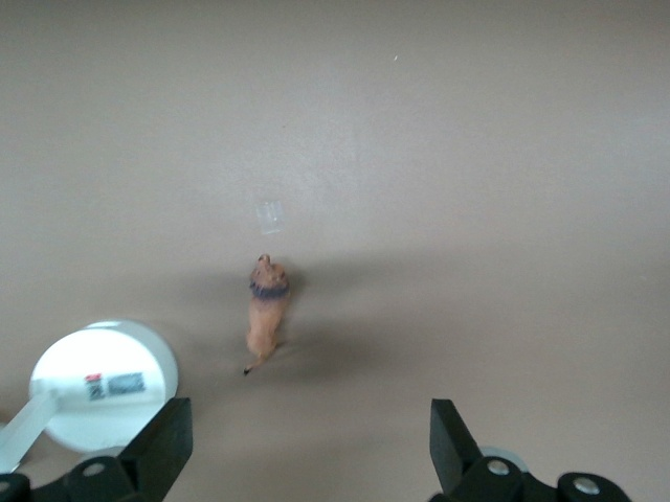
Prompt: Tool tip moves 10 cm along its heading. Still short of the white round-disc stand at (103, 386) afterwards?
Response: Yes

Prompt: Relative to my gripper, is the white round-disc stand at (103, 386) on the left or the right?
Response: Left

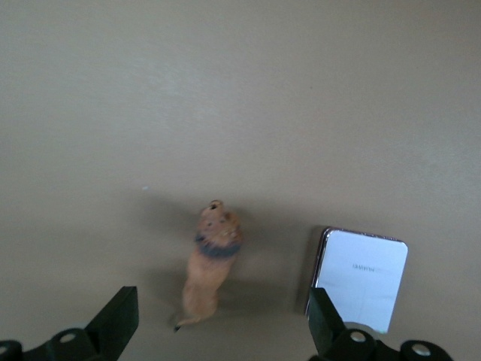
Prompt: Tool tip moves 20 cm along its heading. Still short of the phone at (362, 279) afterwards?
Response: No

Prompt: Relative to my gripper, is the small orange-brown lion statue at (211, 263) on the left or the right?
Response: Left

